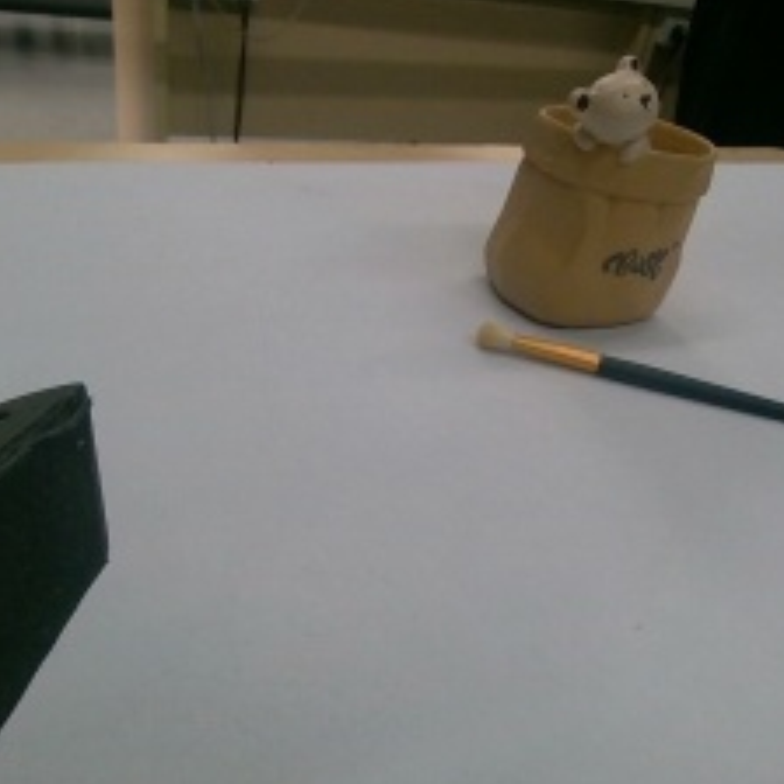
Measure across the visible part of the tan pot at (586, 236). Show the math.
Actual size ~ 7.7 cm
Edge pixels: (511, 187), (681, 250)
Size in the image = sqrt((681 - 511)**2 + (250 - 187)**2) = 181 px
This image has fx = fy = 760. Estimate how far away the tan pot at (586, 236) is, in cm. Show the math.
Distance = focal length * actual size / size in the image = 760 * 7.7 / 181 = 32.3 cm
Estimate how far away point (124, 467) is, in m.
0.213
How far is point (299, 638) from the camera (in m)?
0.176
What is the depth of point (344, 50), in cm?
161.6
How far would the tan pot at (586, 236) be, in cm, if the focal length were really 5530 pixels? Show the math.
Distance = focal length * actual size / size in the image = 5530 * 7.7 / 181 = 235.3 cm
